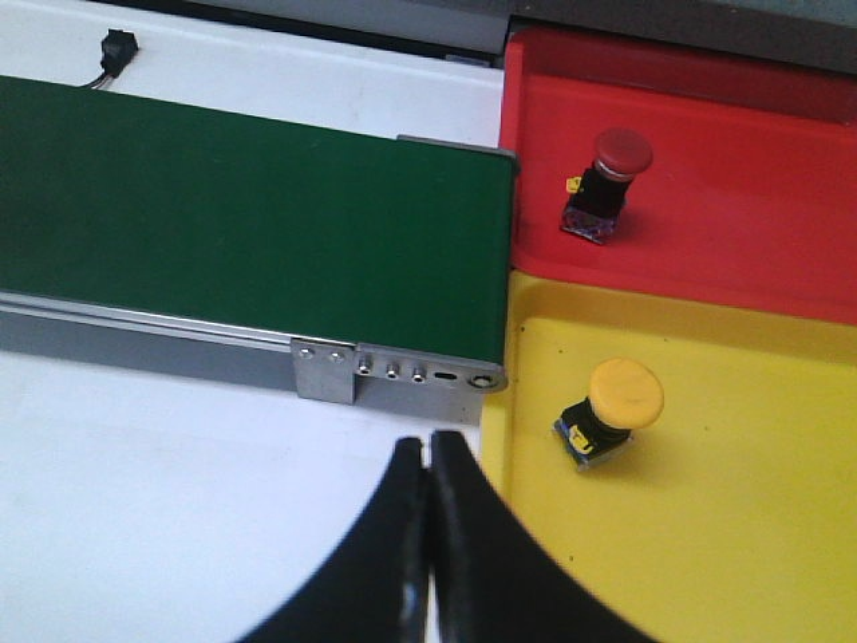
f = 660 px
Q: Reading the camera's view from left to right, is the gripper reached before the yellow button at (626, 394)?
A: yes
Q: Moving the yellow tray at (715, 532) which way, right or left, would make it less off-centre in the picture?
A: left
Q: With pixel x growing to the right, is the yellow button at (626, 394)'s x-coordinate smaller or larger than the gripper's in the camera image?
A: larger
